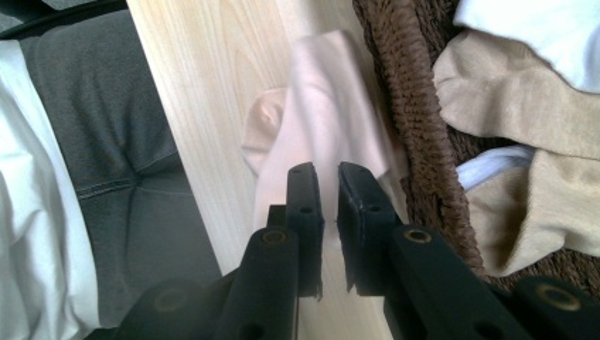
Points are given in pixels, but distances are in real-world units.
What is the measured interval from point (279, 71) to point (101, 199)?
254mm

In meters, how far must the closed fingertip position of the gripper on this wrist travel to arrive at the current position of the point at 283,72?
0.138

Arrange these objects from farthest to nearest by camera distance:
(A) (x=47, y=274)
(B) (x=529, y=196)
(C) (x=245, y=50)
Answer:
(A) (x=47, y=274) → (C) (x=245, y=50) → (B) (x=529, y=196)

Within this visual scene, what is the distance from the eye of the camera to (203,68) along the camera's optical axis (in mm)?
231

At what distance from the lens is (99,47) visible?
0.316 metres

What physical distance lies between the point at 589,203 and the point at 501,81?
0.087m

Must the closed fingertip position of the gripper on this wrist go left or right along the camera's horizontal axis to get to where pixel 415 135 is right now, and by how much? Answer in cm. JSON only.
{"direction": "right", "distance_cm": 4.1}

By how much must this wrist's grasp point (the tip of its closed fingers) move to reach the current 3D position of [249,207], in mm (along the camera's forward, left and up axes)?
(126, 47, -23)

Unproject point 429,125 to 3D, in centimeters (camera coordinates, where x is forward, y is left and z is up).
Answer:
(11.2, -4.7, 1.6)

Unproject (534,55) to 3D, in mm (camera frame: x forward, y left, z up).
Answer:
(183, -141, 68)

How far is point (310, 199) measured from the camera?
87 millimetres

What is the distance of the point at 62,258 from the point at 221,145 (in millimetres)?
241

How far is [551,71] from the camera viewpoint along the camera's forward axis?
18.3 centimetres

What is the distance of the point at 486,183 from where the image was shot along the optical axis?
7.71 inches

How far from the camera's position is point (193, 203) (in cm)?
37.5

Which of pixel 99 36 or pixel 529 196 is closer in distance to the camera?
pixel 529 196

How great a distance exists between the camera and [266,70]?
0.225 metres

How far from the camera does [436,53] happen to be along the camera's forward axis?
0.205 m

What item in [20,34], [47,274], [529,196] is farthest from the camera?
[20,34]

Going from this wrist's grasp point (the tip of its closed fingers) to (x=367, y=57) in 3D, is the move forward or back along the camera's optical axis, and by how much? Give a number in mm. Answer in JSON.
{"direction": "forward", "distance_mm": 101}

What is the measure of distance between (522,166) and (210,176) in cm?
21.6

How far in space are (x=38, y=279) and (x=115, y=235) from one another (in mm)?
77

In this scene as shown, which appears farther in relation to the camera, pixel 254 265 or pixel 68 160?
pixel 68 160

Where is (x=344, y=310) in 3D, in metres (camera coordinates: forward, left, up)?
(0.239, -0.035, -0.110)

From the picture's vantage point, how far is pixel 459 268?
60 millimetres

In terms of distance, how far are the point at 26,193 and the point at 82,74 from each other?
12.8 centimetres

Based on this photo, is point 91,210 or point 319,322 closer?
point 319,322
